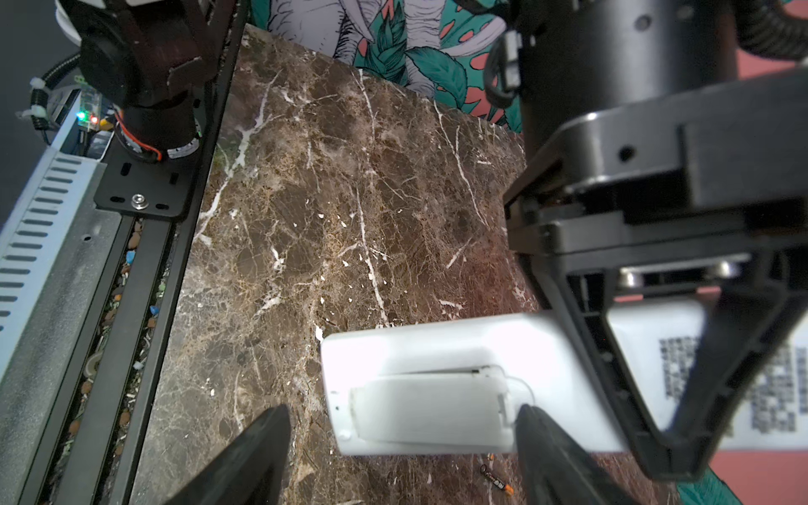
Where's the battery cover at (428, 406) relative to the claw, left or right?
Right.
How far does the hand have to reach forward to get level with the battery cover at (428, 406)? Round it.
Approximately 1 cm.
